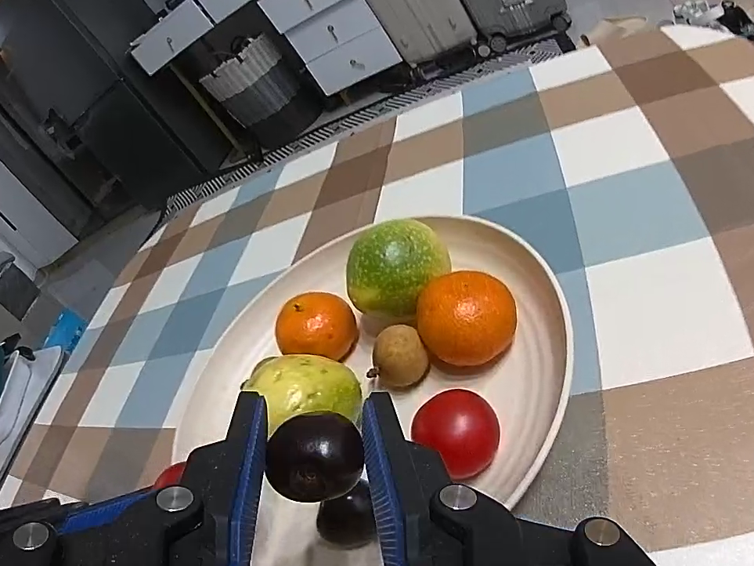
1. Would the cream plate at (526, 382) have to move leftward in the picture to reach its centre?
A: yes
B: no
A: yes
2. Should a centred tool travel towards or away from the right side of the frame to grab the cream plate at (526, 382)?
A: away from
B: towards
B: towards
